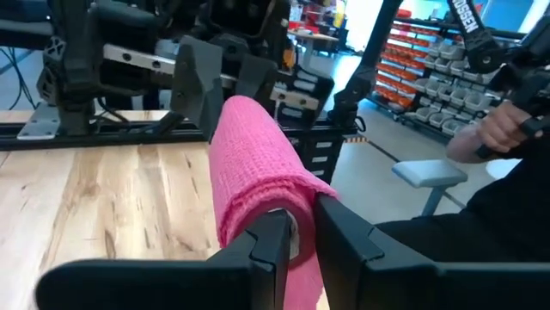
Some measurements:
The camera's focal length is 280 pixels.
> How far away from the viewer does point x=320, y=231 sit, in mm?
Estimated at 92 mm.
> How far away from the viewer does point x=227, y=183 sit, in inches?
Close to 4.1 in.
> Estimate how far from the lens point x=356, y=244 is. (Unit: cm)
6.6 cm.
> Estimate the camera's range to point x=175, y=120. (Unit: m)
Estimated at 0.562 m.
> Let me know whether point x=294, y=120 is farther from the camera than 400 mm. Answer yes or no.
no
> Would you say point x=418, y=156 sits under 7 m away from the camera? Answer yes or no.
yes
